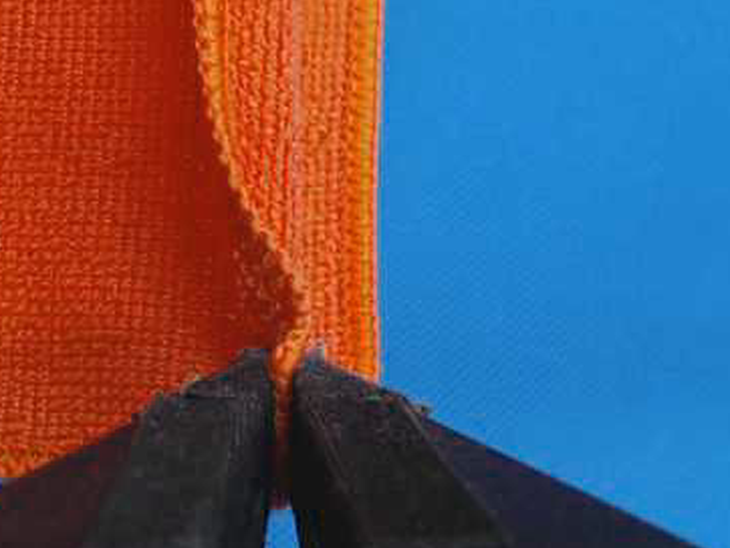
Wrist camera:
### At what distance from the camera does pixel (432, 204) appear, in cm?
approx. 23.3 cm

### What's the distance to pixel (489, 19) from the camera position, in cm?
approx. 24.5 cm

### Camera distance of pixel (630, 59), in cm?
approx. 25.7 cm

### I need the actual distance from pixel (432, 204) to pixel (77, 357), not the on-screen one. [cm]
approx. 7.7 cm

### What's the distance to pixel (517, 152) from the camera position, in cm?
approx. 24.2 cm

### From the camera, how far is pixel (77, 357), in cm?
approx. 18.4 cm

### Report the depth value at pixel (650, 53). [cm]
approx. 25.9 cm

